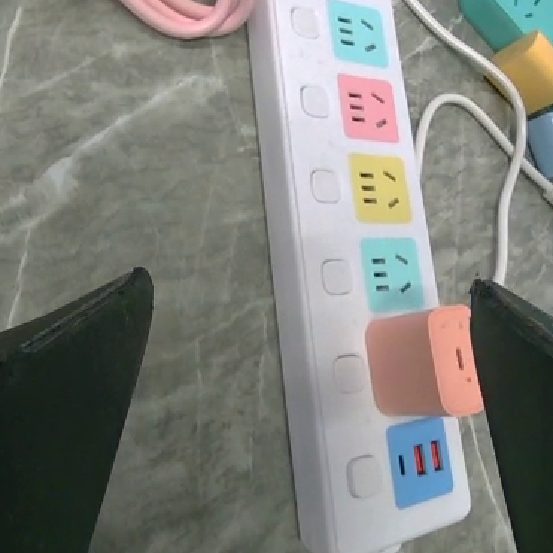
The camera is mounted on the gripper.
Tell me the sideways offset of the pink plug @ (418,351) relative to the end effector.
To line the gripper up with the pink plug @ (418,351), it needs to move 3.9 cm to the right.

Tell me the sideways offset of the power strip @ (379,477) relative to the end effector.
To line the gripper up with the power strip @ (379,477), it needs to move 2.6 cm to the right.

how far do I still have to push forward to be even with the pink plug @ (418,351)
The along-axis distance from the fingertips to the pink plug @ (418,351) works out to 2.5 cm.

